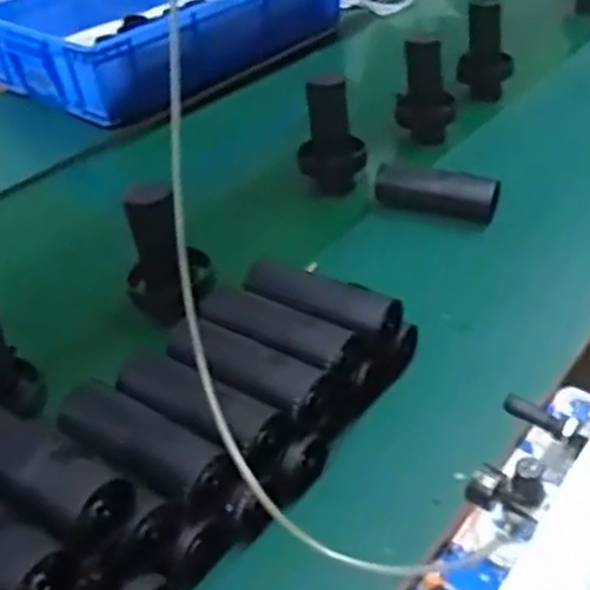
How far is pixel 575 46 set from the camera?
169.7 centimetres

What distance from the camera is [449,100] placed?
1.209 m

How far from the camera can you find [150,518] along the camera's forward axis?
60.3cm

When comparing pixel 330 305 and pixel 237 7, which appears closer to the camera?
pixel 330 305

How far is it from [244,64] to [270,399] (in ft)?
3.528

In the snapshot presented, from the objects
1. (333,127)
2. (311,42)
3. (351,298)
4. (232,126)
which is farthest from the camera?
(311,42)

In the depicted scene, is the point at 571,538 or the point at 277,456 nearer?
the point at 571,538

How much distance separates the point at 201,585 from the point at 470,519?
0.237 metres

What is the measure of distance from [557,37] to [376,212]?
921mm

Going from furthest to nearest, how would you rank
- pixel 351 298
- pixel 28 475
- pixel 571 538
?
pixel 351 298 > pixel 28 475 > pixel 571 538

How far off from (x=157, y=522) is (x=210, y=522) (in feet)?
0.182

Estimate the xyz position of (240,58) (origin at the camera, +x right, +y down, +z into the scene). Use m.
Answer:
(-0.107, -0.474, 1.575)

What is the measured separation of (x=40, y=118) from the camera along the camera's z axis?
1.438 metres

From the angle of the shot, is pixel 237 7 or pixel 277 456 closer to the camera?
pixel 277 456

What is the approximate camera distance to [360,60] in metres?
1.753

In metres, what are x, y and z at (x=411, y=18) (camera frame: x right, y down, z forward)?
(0.281, -0.667, 1.864)

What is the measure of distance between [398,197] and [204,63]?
597 mm

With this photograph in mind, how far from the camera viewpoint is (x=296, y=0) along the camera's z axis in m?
1.613

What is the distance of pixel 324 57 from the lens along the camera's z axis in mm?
1672

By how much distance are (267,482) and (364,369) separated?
150 mm

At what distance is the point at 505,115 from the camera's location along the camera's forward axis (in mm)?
1353

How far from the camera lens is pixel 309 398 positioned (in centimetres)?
69.3

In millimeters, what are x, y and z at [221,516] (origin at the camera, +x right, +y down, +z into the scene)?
(-59, 181, 659)
